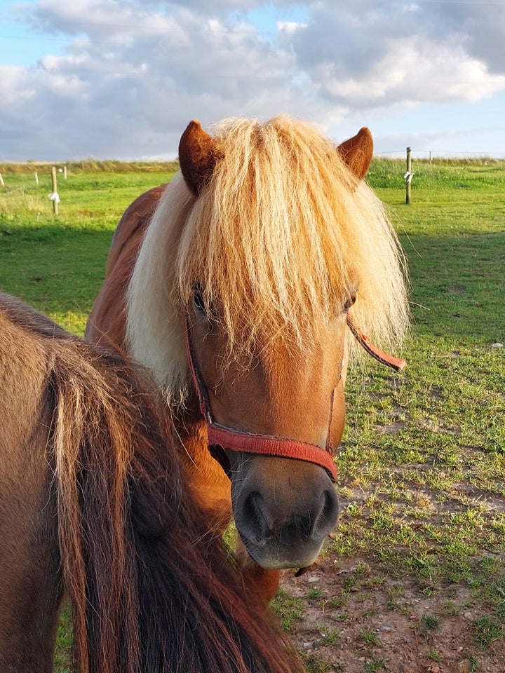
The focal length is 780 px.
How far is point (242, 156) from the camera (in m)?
1.000
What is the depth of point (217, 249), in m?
0.956
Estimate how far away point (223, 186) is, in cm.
97.5
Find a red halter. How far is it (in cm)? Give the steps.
Location: (269, 441)
Edges: (208, 424), (404, 365)
Size in the image = √((404 − 208)² + (424 − 365)²) = 205 px
Physical size ≈ 24.0 cm
Depth = focal length × physical size / size in the image = 780 × 24.0 / 205 = 91.3 cm
